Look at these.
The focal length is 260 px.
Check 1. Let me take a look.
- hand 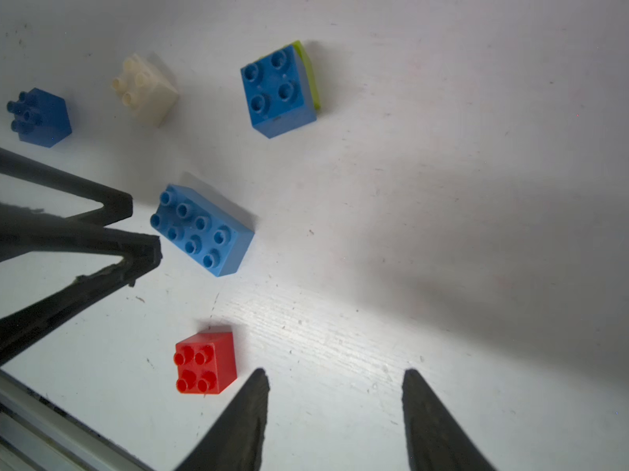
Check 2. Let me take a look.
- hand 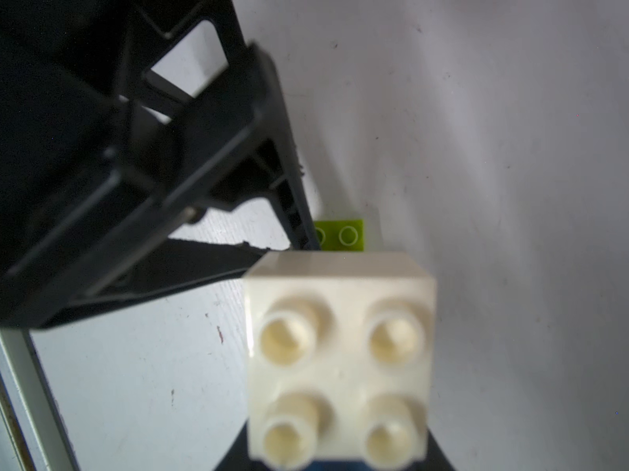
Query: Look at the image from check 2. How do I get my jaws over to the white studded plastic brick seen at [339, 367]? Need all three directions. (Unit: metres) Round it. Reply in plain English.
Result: You'd move 0.00 meters to the right, 0.04 meters up and 0.02 meters back.
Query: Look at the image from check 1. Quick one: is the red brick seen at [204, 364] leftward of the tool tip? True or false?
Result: True.
